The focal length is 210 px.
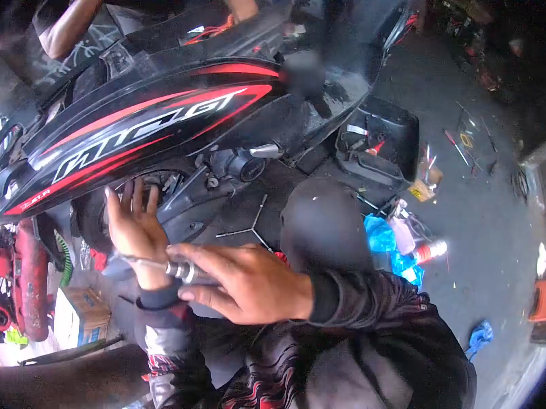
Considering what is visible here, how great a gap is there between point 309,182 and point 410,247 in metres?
0.645

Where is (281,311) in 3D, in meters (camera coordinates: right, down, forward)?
(0.009, 0.110, 0.196)

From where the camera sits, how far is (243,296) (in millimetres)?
174

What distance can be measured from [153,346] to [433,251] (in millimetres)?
940

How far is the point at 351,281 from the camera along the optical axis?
24.5cm

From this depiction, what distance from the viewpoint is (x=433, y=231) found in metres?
0.709

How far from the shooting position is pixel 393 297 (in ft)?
0.837

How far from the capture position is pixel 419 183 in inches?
28.05

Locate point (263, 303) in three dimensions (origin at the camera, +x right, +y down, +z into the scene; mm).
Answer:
(-8, 93, 182)

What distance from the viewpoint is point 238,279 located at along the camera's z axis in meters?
0.170

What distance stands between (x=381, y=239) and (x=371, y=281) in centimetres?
49.4

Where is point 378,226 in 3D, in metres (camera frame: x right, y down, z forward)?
(0.398, 0.081, 0.713)

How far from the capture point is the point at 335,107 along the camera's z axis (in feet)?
2.038

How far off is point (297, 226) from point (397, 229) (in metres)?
0.612

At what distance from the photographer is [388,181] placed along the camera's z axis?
0.708 metres

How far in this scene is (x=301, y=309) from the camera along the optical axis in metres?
0.209
